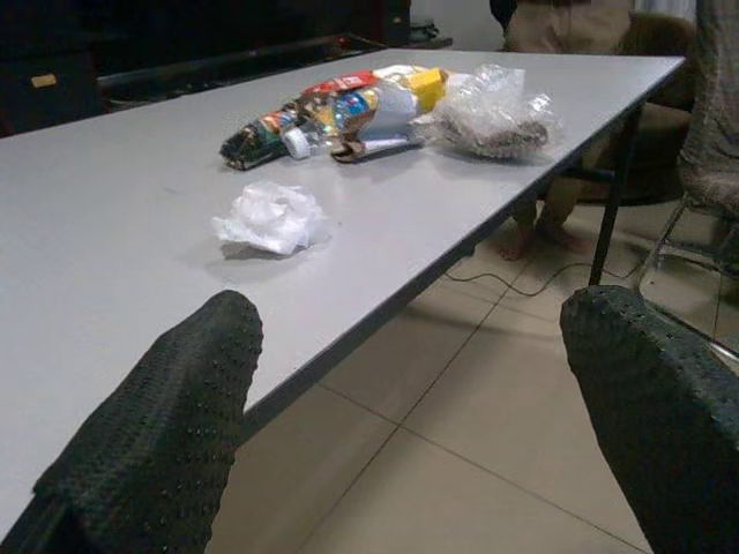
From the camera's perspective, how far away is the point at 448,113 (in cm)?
45.2

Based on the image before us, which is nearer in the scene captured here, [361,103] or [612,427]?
[612,427]

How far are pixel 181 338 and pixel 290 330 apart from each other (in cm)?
17.5

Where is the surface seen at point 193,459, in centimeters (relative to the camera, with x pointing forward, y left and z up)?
(6.7, 2.6, -2.6)

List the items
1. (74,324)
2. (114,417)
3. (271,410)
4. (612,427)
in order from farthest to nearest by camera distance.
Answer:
1. (74,324)
2. (271,410)
3. (612,427)
4. (114,417)

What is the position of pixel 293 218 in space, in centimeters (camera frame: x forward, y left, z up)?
(31.6, 5.4, 4.0)

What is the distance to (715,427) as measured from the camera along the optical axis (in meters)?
0.060

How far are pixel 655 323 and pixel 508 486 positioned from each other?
944 mm

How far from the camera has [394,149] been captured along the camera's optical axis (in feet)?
1.631

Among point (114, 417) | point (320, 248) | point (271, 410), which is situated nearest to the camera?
point (114, 417)

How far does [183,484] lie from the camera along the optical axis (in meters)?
0.064

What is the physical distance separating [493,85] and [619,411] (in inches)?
16.48

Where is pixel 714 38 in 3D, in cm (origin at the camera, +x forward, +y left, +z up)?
(103.1, -74.9, 53.0)

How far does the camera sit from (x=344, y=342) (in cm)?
24.7

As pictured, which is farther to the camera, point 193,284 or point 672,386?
point 193,284

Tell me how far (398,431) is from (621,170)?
722 mm

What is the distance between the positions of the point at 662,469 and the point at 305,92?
1.839 ft

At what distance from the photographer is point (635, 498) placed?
76 mm

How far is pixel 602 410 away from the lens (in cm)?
8.7

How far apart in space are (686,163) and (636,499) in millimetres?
1320

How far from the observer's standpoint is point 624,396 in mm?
79

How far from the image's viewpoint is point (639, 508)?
0.248 ft
